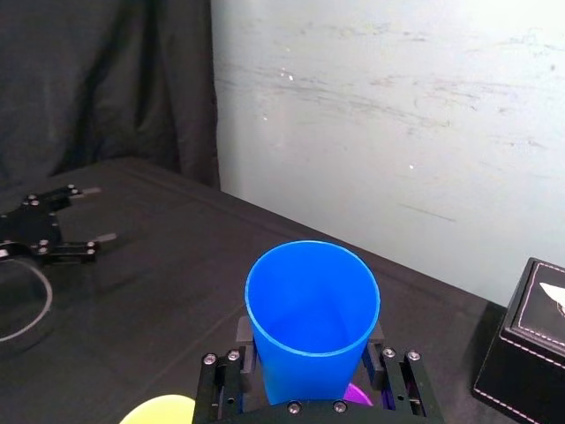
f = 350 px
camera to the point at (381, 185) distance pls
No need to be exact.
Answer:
77 cm
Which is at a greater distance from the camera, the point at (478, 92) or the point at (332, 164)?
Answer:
the point at (332, 164)
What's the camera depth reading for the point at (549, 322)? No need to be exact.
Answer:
29 cm
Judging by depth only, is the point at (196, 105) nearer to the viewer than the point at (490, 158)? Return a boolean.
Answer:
false
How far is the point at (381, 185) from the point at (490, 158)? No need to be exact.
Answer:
22 cm
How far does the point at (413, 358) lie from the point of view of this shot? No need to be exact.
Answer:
15 cm
